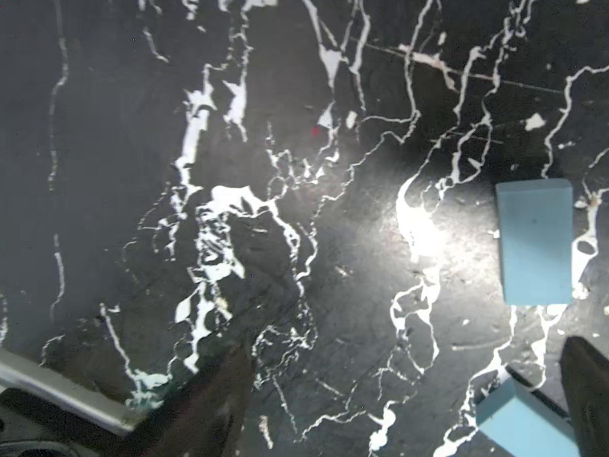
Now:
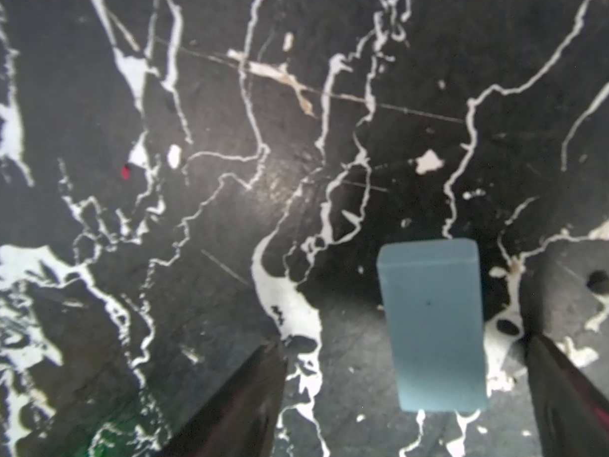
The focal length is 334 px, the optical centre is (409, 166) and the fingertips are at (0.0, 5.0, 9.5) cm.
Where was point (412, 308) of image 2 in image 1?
[521, 224]
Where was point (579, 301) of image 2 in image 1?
out of view
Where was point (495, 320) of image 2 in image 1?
[577, 241]
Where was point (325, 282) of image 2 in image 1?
[449, 213]
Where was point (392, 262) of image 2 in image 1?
[508, 191]
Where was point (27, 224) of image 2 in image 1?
[237, 170]
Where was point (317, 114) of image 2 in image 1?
[457, 88]
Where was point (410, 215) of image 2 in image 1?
[518, 161]
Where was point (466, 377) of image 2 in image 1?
[557, 278]
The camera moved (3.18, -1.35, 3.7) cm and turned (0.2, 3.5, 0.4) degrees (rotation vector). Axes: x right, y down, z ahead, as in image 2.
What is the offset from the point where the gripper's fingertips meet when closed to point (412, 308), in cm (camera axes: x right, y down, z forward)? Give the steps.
Same point in image 1: (521, 224)
Lens distortion: small
Without the rotation = (521, 224) rotated by (-0.2, -3.5, -0.4) degrees = (499, 223)
Parallax in x = 499 - 412 = 87 px
Pixels from centre = 499 - 409 = 90 px
Depth = (focal length * move right - pixels from centre * move ahead) / parallax = (334 * 3.18 - 90 * 3.7) / 87 = (1062.12 - 333) / 87 = 729.12 / 87 = 8.4 cm
Right of the camera ~ 0.1 cm
Down from the camera ~ 3.3 cm
From the fingertips = (right, down, depth) - fingertips = (0.1, 3.3, 8.4) - (0.0, 5.0, 9.5) = (0.1, -1.7, -1.1) cm
Would the fingertips close on that exact spot? no
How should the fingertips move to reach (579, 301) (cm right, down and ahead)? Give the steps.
Same point in image 1: out of view, so can't triangulate
Depth ~ 9.0 cm
Right of the camera ~ 4.6 cm
Down from the camera ~ 3.4 cm
From the fingertips = (right, down, depth) - fingertips = (4.6, 3.4, 9.0) - (0.0, 5.0, 9.5) = (4.6, -1.6, -0.5) cm
Would the fingertips close on that exact spot? maybe
